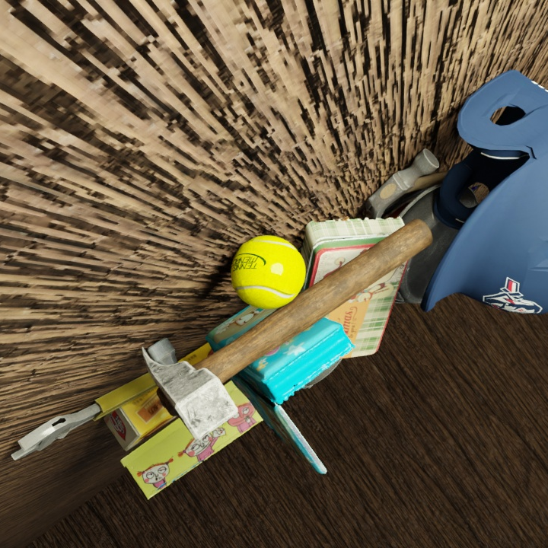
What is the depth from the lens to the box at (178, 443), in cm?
106.2
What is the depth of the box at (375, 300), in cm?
80.1
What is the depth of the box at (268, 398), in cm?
74.0
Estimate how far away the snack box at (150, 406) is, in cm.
103.9
